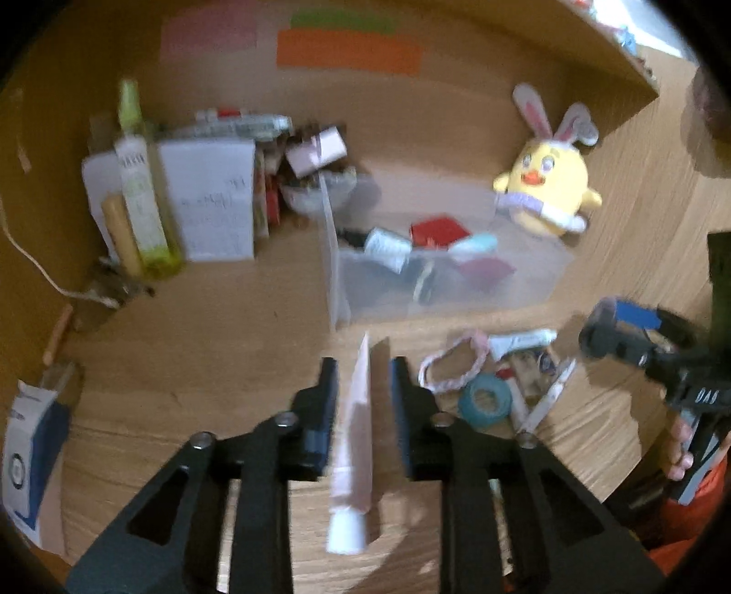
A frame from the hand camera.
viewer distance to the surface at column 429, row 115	37 cm.
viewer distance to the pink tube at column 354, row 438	15 cm.
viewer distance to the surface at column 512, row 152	43 cm.
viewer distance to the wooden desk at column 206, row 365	19 cm.
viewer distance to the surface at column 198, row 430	15 cm.
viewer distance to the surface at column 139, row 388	16 cm.
